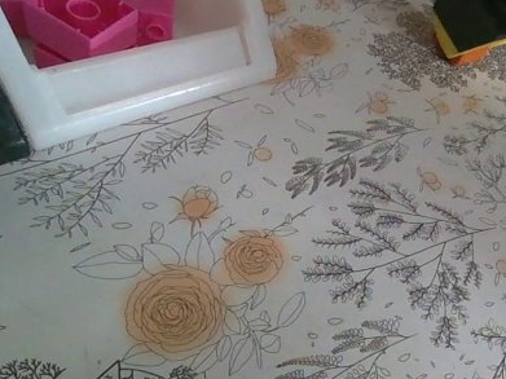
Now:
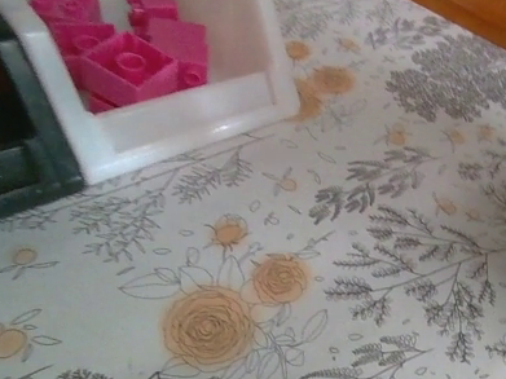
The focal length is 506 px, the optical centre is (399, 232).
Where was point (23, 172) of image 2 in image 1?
out of view
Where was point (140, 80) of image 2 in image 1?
[94, 31]
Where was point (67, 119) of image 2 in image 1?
[8, 73]
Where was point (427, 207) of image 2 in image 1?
[411, 182]
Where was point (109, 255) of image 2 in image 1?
[61, 229]
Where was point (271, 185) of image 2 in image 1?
[244, 154]
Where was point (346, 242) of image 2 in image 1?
[325, 218]
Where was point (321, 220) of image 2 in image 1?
[299, 194]
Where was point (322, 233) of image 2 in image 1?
[300, 208]
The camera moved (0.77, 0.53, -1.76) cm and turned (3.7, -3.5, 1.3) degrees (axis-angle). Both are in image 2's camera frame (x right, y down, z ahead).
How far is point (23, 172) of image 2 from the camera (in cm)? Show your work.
In image 1: out of view, so can't triangulate
Depth by eye ≈ 21.1 cm
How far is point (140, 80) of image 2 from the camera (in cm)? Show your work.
In image 1: (94, 31)
Lens distortion: small
Without the rotation = (94, 31) rotated by (-3.7, 3.5, -1.3) degrees = (137, 80)
Parallax in x = 137 - 140 = -3 px, too small to triangulate
Depth by eye ≈ 25.4 cm
